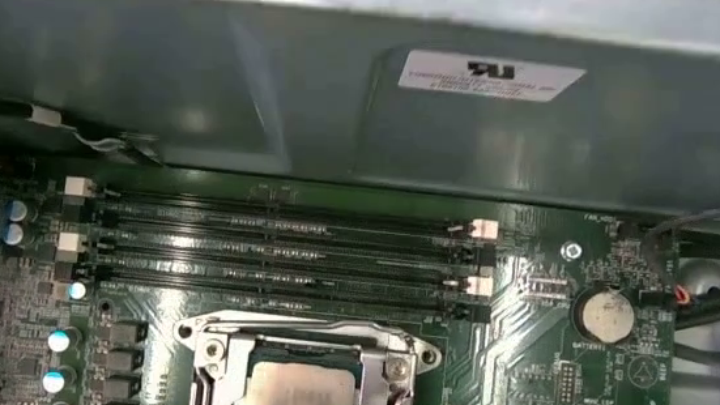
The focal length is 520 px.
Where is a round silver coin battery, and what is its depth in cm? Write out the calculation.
Location: (601, 310)
Edges: (590, 298), (628, 336)
Apparent size = sqrt((628 - 590)^2 + (336 - 298)^2) = 54 px
True size: about 2.0 cm
Depth = focal length * true size / apparent size = 520 * 2.0 / 54 = 19.3 cm
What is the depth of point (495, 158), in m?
0.147
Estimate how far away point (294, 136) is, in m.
0.149
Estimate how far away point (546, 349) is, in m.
0.200
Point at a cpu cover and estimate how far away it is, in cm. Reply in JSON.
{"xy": [395, 383], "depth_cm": 19.3}
